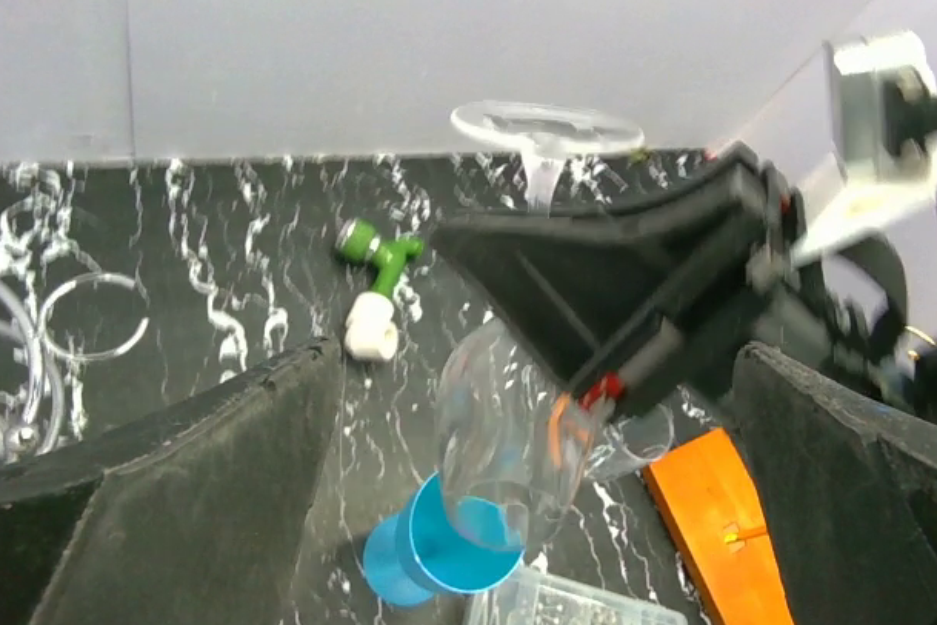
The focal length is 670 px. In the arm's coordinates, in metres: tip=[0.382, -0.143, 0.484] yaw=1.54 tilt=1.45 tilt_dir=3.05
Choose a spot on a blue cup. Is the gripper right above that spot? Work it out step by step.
Blue cup: pixel (410, 568)
Spot straight below the gripper: (258, 586)
Gap right in the image ≈ 0.075 m
Gap up in the image ≈ 0.000 m
Image right, in the arm's axes = (cos(yaw), sin(yaw)) = (cos(1.54), sin(1.54)) = (0.031, 1.000)
Image up, in the arm's axes = (-sin(yaw), cos(yaw)) = (-1.000, 0.031)
Move = gap right × image right + gap up × image up = 0.075 × (0.031, 1.000) + 0.000 × (-1.000, 0.031) = (0.002, 0.075) m
Goal = tip + move = (0.382, -0.143) + (0.002, 0.075) = (0.384, -0.068) m
Length of the move = √(0.002² + 0.075²) = 0.075 m
Lined up (within 0.02 m)? 0.075 ≥ 0.02, so no
